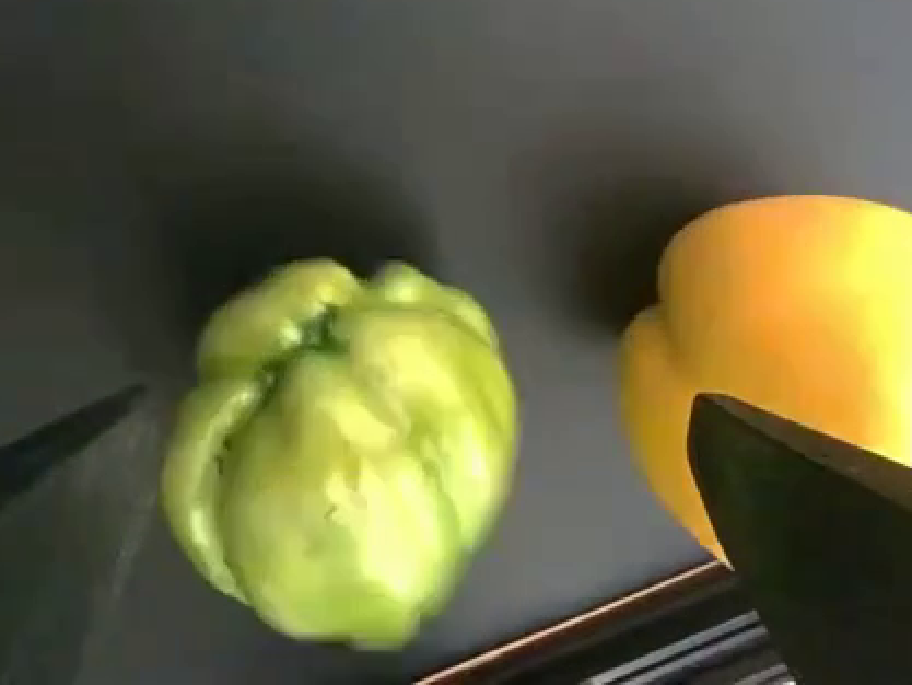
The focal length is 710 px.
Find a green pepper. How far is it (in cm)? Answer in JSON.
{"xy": [340, 451], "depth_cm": 10.7}
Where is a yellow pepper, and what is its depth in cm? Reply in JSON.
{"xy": [840, 344], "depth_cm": 12.0}
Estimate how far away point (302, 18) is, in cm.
12.9
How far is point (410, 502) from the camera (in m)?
0.11
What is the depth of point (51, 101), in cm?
12.7
